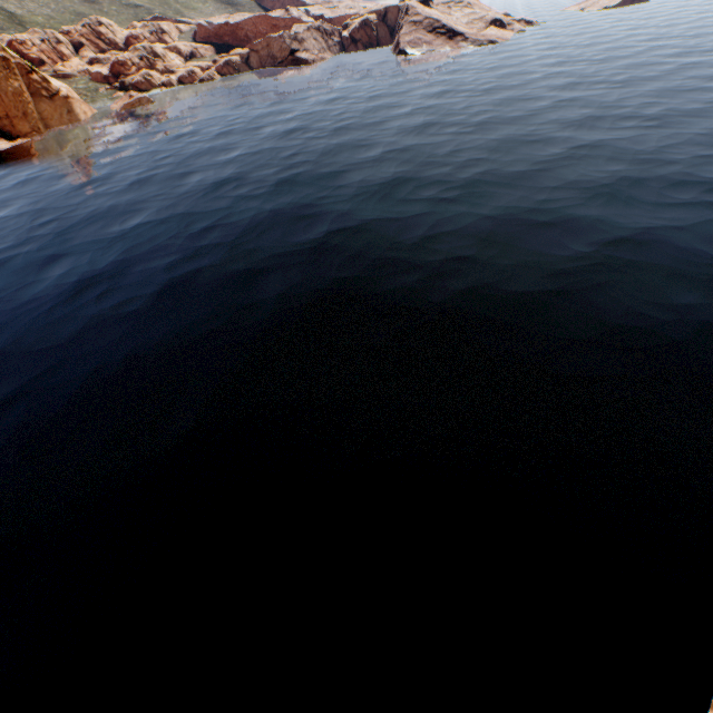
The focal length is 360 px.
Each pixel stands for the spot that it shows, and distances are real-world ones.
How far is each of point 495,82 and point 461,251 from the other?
190 ft

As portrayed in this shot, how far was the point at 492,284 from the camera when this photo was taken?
22.6 meters

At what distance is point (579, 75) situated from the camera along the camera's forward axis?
199 ft

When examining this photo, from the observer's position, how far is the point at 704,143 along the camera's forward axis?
3491cm

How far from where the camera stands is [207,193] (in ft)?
129

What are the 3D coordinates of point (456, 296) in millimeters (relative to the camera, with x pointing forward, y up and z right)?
(22062, 3689, 6171)

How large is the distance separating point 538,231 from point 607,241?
4471 millimetres

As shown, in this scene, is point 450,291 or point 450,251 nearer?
point 450,291

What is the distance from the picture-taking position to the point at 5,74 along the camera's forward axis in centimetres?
6694

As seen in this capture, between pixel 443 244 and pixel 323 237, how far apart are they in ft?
31.8

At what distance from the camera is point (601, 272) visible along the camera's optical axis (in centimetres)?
2233

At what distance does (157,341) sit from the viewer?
867 inches

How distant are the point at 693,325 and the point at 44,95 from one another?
110254 millimetres

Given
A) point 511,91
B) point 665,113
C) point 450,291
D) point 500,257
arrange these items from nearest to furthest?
point 450,291, point 500,257, point 665,113, point 511,91

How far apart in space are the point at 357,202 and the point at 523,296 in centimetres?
1910

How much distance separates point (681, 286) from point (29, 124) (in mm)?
106955

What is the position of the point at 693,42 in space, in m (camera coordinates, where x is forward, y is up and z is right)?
(70.12, 61.69, 66.29)

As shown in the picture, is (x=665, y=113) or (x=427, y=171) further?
(x=665, y=113)

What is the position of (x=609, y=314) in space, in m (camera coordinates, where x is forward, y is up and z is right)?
(19.62, 2.30, 13.95)

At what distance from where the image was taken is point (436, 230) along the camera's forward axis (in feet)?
92.7

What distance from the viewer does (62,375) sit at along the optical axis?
20.7m

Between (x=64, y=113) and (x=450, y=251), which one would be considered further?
(x=64, y=113)

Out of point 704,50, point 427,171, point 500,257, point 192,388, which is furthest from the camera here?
point 704,50
